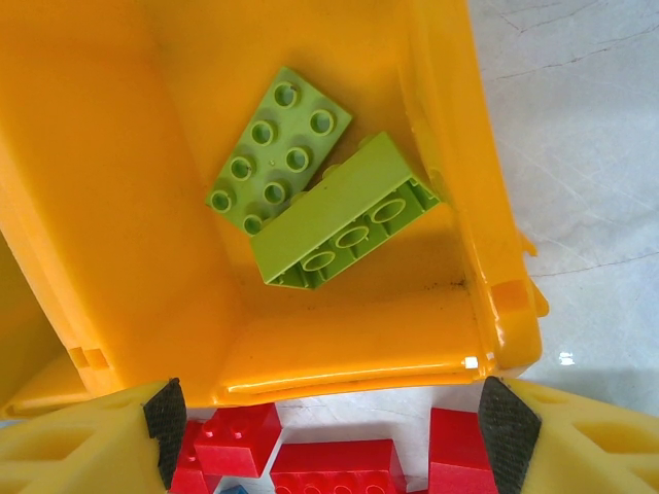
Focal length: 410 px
> distance camera the orange bin at x=129, y=98
Measure in millimetres.
Approx. 141mm
> How long is the green brick at x=372, y=196 from one end to the other (millimetres)?
Approx. 62mm
> Could you tell me how far apart the green brick at x=372, y=196 and the orange bin at x=129, y=98 really are (millimetres)?
Approx. 93mm
